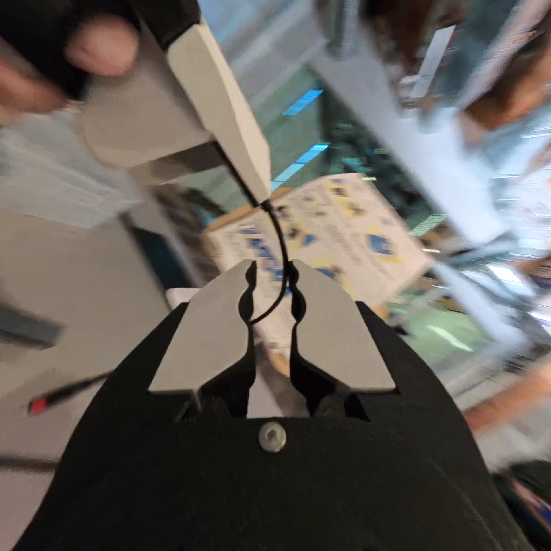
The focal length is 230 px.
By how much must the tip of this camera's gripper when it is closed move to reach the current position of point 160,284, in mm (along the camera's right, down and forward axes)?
(-231, 24, 321)

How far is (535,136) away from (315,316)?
8.935 feet

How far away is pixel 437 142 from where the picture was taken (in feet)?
8.069

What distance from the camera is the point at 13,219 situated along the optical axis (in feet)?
0.967

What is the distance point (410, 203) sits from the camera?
3.928 m

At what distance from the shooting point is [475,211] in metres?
2.330

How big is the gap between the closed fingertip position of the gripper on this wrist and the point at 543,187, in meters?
2.890

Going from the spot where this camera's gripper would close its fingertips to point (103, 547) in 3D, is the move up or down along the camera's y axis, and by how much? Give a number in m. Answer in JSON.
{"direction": "down", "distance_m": 0.050}

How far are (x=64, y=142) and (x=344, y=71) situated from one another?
11.171 ft

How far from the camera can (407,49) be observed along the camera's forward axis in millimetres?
2598

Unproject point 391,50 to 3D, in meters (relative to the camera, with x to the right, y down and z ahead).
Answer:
(1.279, -2.487, 2.560)

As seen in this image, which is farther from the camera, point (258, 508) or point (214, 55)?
point (214, 55)

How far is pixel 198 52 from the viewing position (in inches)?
2.70

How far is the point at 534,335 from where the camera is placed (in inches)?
119.29

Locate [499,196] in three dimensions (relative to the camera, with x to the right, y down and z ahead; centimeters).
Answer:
(207.4, -73.2, 214.0)

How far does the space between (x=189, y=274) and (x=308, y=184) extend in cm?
36.2

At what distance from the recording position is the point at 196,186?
398.0cm

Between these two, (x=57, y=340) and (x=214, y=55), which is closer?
(x=214, y=55)

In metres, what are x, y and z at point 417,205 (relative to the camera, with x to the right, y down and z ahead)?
(2.256, -1.118, 3.667)

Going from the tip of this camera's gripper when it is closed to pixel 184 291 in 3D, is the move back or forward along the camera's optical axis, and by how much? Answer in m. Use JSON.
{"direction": "forward", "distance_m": 0.370}

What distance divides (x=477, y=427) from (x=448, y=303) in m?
2.749

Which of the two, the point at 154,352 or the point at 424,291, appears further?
the point at 424,291

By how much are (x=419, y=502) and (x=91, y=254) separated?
0.460 m

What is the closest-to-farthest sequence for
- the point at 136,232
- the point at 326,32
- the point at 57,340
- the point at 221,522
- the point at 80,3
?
the point at 221,522 < the point at 80,3 < the point at 57,340 < the point at 136,232 < the point at 326,32

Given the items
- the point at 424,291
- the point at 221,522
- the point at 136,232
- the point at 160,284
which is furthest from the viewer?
the point at 424,291

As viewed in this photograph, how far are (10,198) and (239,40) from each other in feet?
11.611

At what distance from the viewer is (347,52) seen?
2646 mm
